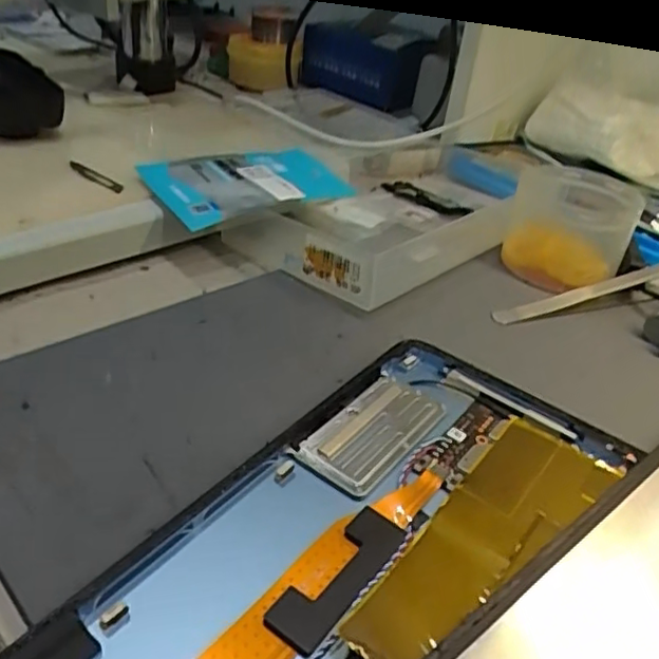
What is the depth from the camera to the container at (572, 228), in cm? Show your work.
Edge pixels: (511, 211), (627, 248)
True size parallel to the image plane ≈ 6.7 cm
Size in the image = sqrt((627 - 511)^2 + (248 - 211)^2) = 122 px
Focal length ≈ 670 px
Depth = focal length * true size / size in the image = 670 * 6.7 / 122 = 36.8 cm
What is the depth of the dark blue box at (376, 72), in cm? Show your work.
Edge pixels: (303, 39), (418, 76)
True size parallel to the image plane ≈ 11.0 cm
Size in the image = sqrt((418 - 303)^2 + (76 - 39)^2) = 121 px
Depth = focal length * true size / size in the image = 670 * 11.0 / 121 = 60.9 cm
